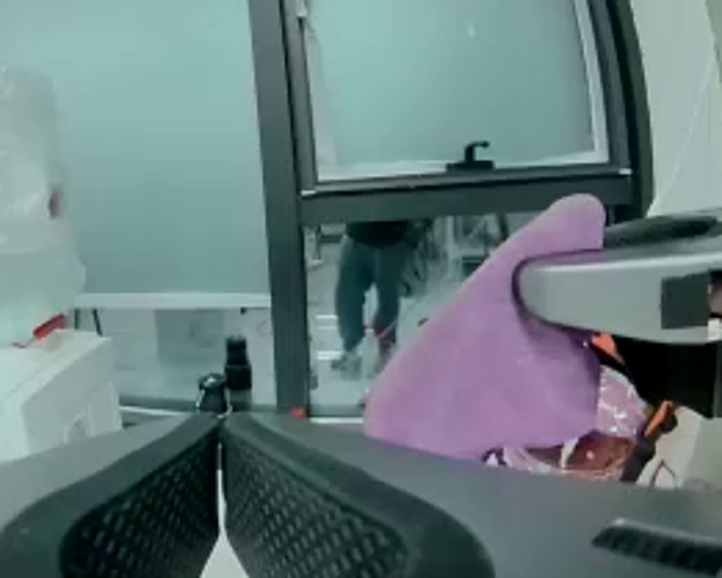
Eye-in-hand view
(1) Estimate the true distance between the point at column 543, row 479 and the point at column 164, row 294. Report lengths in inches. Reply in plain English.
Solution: Taking depth into account, the point at column 543, row 479 and the point at column 164, row 294 are 45.4 inches apart.
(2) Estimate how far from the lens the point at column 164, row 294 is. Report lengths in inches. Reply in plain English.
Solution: The range from the camera to the point at column 164, row 294 is 42.7 inches.
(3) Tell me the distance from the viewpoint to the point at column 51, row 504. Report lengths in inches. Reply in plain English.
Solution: Relative to the camera, the point at column 51, row 504 sits at a depth of 2.3 inches.
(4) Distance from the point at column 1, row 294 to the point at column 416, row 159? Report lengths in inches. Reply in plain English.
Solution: The point at column 1, row 294 lies at a distance from the point at column 416, row 159 of about 37.3 inches.
